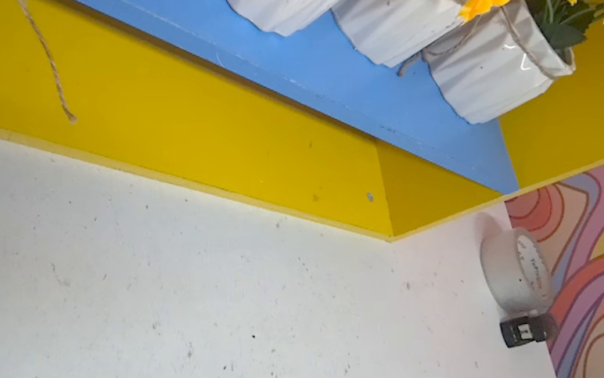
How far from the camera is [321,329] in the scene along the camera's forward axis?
1.474 ft

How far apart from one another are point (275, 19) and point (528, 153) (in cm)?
30.1

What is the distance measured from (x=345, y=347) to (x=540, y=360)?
38.6 cm

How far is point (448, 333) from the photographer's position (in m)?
0.590

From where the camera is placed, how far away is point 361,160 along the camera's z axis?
1.839 ft

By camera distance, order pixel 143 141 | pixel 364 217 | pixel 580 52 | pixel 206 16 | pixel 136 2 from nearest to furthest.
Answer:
1. pixel 136 2
2. pixel 206 16
3. pixel 143 141
4. pixel 580 52
5. pixel 364 217

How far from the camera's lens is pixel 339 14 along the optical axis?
0.343 meters

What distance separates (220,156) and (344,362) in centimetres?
19.4

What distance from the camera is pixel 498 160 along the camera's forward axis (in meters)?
0.475

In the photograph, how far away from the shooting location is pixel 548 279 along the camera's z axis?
2.469 feet

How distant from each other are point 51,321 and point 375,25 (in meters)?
0.257

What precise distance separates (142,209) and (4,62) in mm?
125

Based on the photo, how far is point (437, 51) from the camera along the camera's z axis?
425mm

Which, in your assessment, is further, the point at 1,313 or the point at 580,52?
the point at 580,52

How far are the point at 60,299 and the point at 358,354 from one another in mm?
268

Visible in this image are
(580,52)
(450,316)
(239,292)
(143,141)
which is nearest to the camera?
(143,141)

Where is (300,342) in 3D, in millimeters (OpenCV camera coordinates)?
(-4, 113, 425)

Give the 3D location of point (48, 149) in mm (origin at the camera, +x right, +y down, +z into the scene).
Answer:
(-162, -23, 315)

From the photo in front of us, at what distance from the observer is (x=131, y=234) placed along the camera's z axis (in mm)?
343

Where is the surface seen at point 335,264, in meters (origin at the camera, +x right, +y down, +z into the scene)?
(0.027, 0.064, 0.489)

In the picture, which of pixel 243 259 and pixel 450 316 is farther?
pixel 450 316

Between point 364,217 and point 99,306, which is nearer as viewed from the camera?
point 99,306

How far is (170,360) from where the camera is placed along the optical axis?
33.5 centimetres
